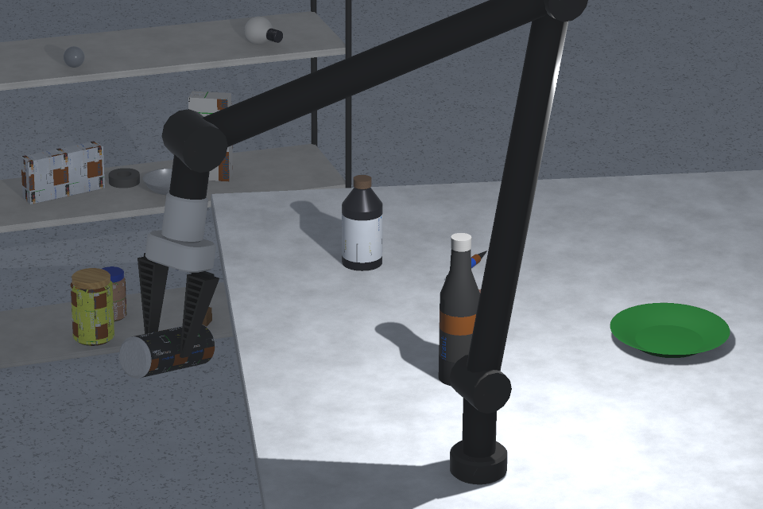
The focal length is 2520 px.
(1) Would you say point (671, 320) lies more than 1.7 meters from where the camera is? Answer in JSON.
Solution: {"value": true}
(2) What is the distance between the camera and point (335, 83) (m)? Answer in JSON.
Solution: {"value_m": 3.18}
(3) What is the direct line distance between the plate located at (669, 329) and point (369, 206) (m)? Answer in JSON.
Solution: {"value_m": 0.53}
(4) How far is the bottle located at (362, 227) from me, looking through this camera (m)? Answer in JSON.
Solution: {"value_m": 4.11}
